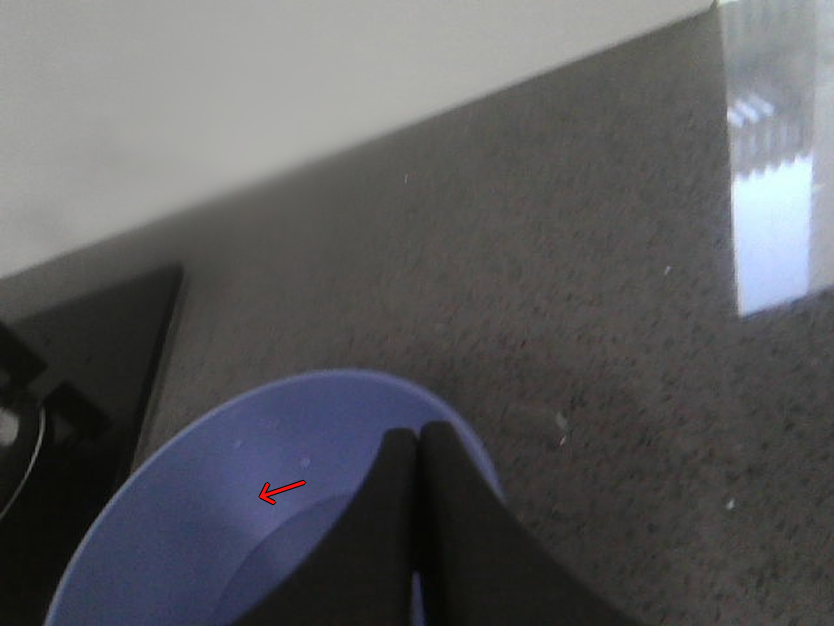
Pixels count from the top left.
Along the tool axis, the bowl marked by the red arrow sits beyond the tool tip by 5 inches.
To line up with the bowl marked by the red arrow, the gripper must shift left.
